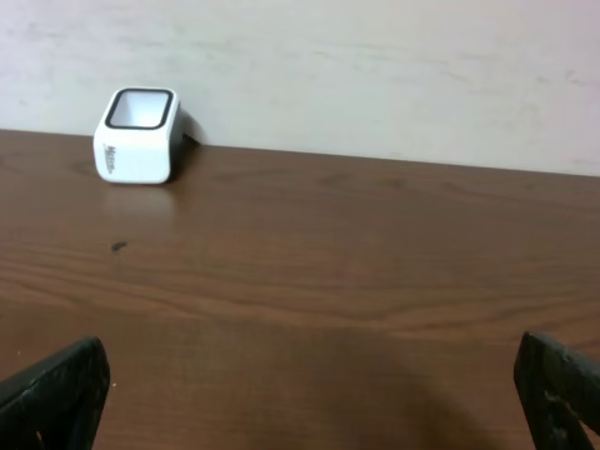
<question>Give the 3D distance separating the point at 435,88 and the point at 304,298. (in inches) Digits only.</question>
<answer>14.4</answer>
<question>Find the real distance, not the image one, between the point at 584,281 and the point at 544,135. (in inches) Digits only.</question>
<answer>10.5</answer>
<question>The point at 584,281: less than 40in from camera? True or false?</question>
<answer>true</answer>
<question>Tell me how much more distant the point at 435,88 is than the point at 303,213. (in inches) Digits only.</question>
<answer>3.2</answer>
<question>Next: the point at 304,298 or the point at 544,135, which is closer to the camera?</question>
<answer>point at 304,298</answer>
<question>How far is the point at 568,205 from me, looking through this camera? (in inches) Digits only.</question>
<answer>20.3</answer>
